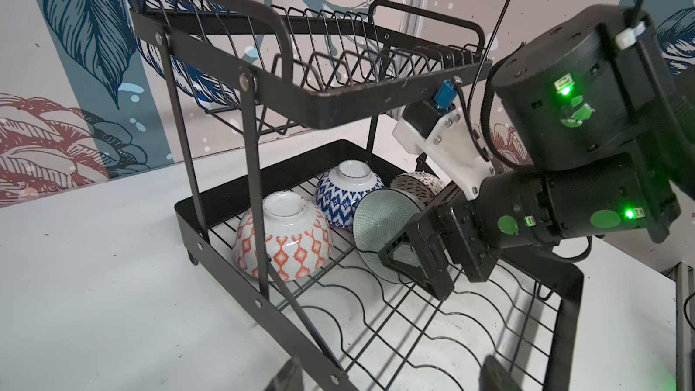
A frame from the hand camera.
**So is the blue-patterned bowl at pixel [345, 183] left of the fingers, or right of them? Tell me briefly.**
Left, I think.

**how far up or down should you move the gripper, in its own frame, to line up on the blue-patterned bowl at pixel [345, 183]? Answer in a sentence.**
The gripper should go 7.8cm down.

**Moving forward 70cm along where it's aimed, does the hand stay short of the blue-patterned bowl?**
nope

